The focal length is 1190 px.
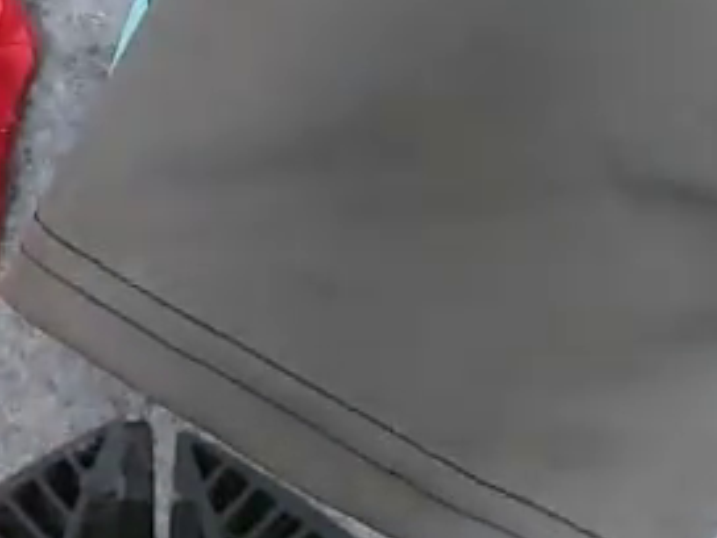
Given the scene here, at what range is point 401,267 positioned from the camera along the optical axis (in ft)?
0.79

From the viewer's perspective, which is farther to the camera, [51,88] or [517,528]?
[51,88]

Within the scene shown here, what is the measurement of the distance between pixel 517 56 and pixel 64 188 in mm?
95

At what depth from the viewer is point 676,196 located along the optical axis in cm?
25.0

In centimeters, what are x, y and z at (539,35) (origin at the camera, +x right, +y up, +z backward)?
(3.6, 4.7, -24.6)

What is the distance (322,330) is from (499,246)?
40 millimetres

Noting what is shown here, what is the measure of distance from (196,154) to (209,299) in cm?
2.9

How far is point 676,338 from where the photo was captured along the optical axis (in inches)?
9.72

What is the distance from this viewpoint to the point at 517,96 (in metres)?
0.24

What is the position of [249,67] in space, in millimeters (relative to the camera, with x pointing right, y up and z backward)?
(-22, 40, -235)

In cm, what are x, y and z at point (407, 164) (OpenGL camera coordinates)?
(1.0, 2.1, -24.1)

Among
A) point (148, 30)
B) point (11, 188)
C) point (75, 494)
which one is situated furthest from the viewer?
point (11, 188)

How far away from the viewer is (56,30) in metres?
0.27

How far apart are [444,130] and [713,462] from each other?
0.09m

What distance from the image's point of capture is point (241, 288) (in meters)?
0.24

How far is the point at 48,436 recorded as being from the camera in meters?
0.27

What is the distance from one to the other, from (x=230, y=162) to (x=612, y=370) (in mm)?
87

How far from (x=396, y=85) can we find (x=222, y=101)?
0.04m

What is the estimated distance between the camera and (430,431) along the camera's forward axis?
23.7 cm

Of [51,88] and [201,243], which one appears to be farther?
[51,88]

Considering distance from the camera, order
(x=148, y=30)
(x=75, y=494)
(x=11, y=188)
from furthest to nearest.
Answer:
(x=11, y=188) > (x=148, y=30) > (x=75, y=494)

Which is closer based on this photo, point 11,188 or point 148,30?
point 148,30

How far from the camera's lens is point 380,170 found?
24.0cm
